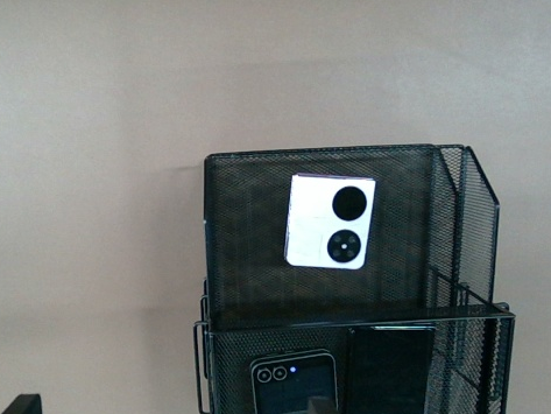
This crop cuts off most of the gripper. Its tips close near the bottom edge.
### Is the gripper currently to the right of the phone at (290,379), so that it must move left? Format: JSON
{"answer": false}

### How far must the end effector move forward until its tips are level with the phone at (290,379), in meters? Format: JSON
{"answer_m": 0.208}

